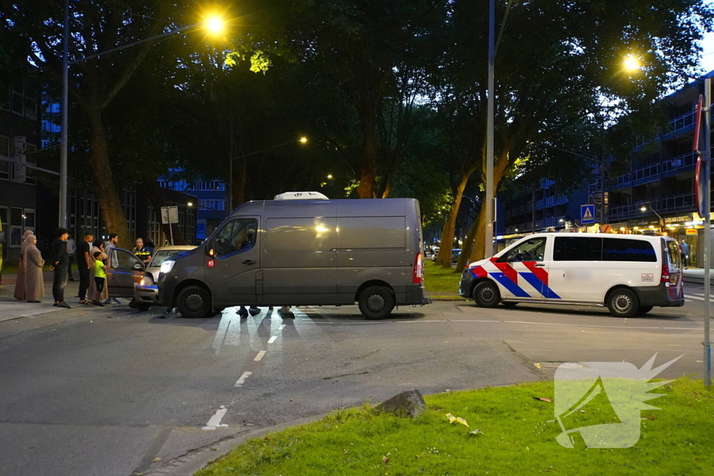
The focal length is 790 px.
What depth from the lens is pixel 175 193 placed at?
2731 inches

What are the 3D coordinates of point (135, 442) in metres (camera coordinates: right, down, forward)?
(-1.69, 1.57, 6.08)

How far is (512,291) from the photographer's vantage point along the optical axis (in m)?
18.8

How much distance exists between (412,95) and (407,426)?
3185 centimetres

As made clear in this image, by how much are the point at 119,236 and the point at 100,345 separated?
51.7 feet

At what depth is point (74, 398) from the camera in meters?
7.77

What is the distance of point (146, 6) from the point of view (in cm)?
2653

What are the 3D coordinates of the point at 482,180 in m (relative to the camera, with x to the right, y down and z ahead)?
(5.52, -2.55, 35.03)

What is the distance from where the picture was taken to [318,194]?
55.7 feet

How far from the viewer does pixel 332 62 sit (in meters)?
27.9

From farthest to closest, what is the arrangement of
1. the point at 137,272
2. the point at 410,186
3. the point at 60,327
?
the point at 410,186
the point at 137,272
the point at 60,327

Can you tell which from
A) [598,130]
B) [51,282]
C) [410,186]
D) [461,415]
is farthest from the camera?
[410,186]

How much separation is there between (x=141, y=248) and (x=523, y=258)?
1182 centimetres

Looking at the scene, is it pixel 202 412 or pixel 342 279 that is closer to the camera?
pixel 202 412

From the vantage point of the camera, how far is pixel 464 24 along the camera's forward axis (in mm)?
27391

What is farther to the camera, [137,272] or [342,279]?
[137,272]

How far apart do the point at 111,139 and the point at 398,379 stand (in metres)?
27.4

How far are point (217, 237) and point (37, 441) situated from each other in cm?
1009

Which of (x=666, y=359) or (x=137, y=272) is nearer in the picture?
(x=666, y=359)

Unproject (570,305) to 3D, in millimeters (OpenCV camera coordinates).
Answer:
(5719, 1816, 21344)

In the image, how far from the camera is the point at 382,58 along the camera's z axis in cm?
2669

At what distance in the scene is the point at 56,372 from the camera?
9359 millimetres

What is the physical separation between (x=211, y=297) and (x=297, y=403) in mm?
8904
